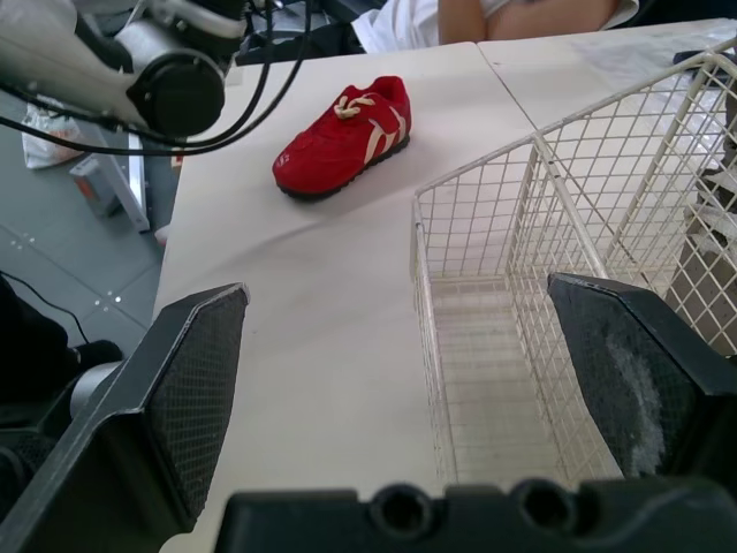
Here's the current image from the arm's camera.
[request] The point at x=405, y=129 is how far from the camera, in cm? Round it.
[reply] Around 45 cm.
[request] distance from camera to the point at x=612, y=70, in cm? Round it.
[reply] Around 59 cm.
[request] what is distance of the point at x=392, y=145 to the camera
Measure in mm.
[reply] Around 451 mm.
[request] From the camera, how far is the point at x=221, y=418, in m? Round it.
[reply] Around 0.08 m.
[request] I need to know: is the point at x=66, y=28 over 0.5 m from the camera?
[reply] No.
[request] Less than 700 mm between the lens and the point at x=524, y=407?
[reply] Yes.
